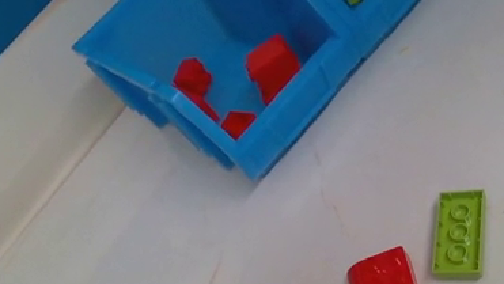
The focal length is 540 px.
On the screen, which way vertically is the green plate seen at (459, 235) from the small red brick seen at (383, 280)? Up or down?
Up.
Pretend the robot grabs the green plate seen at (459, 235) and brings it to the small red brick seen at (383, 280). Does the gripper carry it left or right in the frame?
Left.
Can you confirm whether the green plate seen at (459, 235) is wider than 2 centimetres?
Yes.
